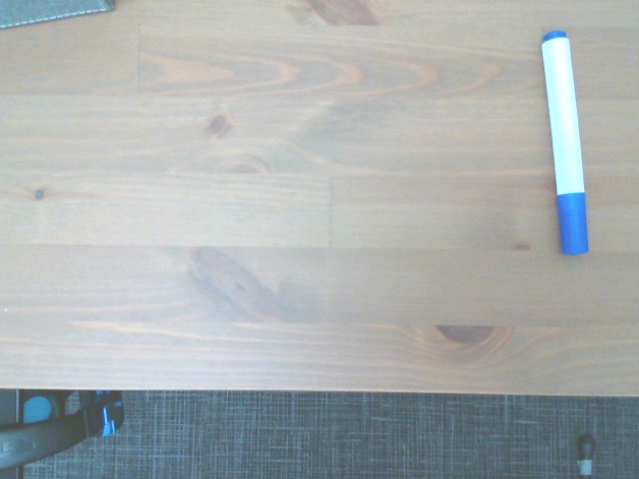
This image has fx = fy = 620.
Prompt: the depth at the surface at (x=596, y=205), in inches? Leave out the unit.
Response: 14.7

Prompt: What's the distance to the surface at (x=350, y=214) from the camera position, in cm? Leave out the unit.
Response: 37.6

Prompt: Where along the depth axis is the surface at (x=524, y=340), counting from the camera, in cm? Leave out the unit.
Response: 37.3

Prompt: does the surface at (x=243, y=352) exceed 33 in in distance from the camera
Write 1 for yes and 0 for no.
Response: 0

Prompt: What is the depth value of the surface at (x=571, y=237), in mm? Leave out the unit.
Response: 364

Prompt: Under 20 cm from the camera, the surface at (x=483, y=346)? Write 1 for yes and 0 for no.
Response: 0

